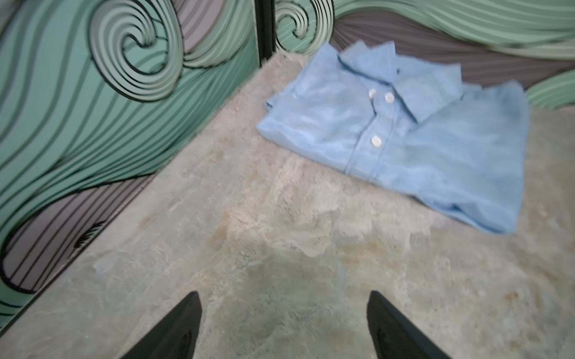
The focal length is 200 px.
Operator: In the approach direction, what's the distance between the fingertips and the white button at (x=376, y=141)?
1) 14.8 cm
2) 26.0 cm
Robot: 1
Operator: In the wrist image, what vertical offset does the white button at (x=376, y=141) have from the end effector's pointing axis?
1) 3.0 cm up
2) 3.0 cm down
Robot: 1
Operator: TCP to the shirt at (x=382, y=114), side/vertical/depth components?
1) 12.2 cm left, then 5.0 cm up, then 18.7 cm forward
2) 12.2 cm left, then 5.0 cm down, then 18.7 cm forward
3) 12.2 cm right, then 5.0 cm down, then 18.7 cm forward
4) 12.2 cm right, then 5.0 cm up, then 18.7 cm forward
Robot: 4
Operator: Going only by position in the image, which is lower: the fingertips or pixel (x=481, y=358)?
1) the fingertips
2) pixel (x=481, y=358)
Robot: 2
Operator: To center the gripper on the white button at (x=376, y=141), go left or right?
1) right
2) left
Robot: 1
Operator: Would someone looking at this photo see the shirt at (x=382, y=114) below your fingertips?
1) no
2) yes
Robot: 1
